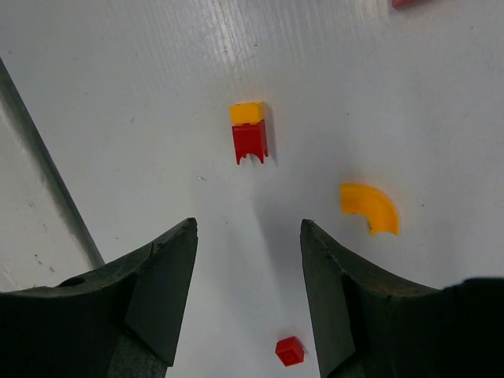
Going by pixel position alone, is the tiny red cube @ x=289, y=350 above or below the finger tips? The tiny red cube @ x=289, y=350 appears below the finger tips in the 2D image.
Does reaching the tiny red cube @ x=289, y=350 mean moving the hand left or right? The tiny red cube @ x=289, y=350? right.
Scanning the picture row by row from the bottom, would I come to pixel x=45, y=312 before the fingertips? Yes.
